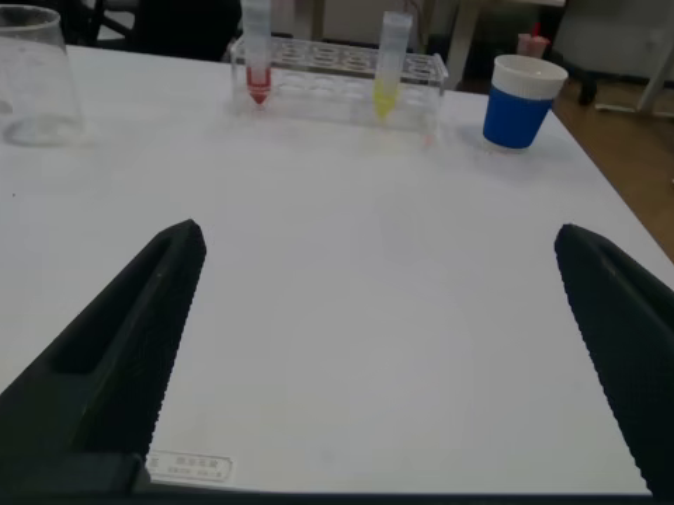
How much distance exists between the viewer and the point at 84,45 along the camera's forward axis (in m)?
1.13

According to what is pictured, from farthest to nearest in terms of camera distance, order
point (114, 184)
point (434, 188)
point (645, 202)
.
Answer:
point (645, 202), point (434, 188), point (114, 184)

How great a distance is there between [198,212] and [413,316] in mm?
199

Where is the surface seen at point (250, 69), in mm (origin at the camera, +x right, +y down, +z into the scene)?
(-95, -202, 506)

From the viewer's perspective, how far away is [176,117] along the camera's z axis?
20.74 inches

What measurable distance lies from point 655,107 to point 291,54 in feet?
10.68

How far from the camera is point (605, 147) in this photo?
92.08 inches

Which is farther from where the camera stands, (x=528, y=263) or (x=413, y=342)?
(x=528, y=263)

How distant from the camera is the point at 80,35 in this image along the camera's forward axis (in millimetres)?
1142

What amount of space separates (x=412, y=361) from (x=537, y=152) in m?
0.36

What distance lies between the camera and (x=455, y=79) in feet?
5.74

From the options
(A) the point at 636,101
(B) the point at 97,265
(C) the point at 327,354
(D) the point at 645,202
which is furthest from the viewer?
(A) the point at 636,101

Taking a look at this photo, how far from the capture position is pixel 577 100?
2845 mm

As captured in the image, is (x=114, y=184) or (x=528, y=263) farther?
(x=114, y=184)

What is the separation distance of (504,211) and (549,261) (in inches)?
2.90

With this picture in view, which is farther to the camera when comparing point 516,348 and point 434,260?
point 434,260

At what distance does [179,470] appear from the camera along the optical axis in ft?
0.72

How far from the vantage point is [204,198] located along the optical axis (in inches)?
15.85

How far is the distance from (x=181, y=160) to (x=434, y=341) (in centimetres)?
30.4

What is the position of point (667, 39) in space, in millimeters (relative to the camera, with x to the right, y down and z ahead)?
(2322, -1493, 3131)

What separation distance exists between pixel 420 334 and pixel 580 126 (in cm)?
269.1

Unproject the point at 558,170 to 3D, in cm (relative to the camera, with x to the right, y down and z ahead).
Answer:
(24.5, -9.1, 49.9)

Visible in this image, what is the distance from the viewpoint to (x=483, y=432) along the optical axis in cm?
24.8
